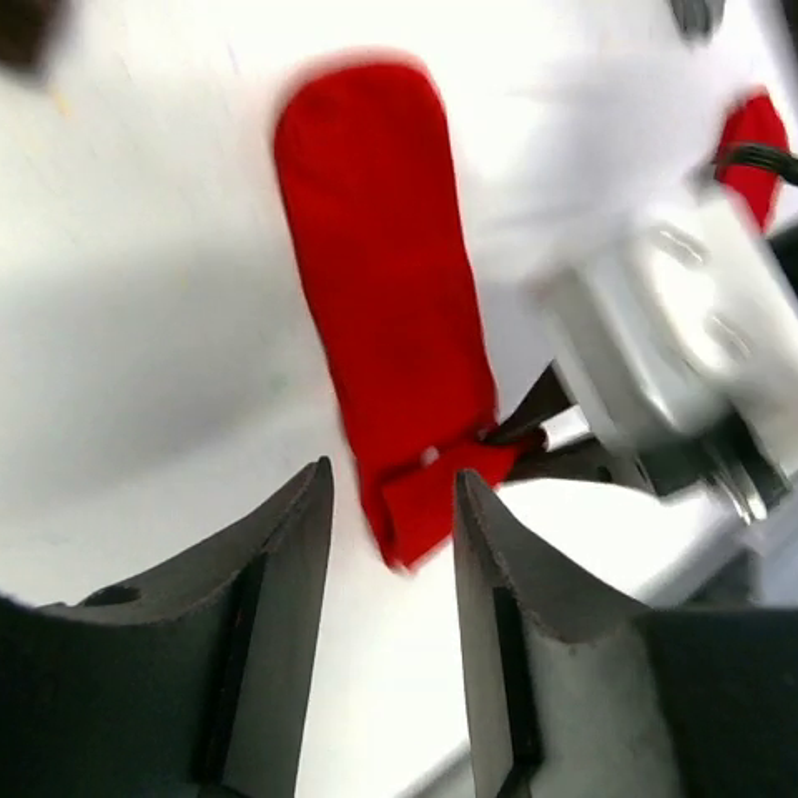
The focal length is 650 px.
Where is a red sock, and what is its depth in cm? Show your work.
Position in the image: (359, 142)
Edges: (344, 67), (445, 537)
Size in the image = √((445 - 344)² + (537 - 67)²) = 481 px
Physical size ≈ 18.7 cm
Distance from the camera = focal length × physical size / size in the image = 650 × 18.7 / 481 = 25.3 cm
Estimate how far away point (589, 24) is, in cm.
32.6
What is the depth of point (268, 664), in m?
0.090
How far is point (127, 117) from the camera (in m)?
0.195
